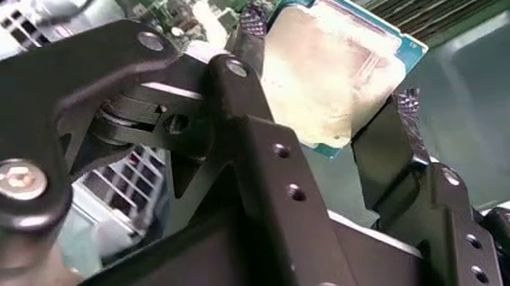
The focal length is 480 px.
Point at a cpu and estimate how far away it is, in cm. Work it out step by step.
Pixel: (327, 71)
Edges: (265, 35), (382, 104)
Size in the image = √((382 - 265)² + (104 - 35)²) = 136 px
Physical size ≈ 4.2 cm
Depth = focal length · physical size / size in the image = 480 · 4.2 / 136 = 14.8 cm
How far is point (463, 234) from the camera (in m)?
0.09
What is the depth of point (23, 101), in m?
0.07
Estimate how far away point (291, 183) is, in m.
0.08
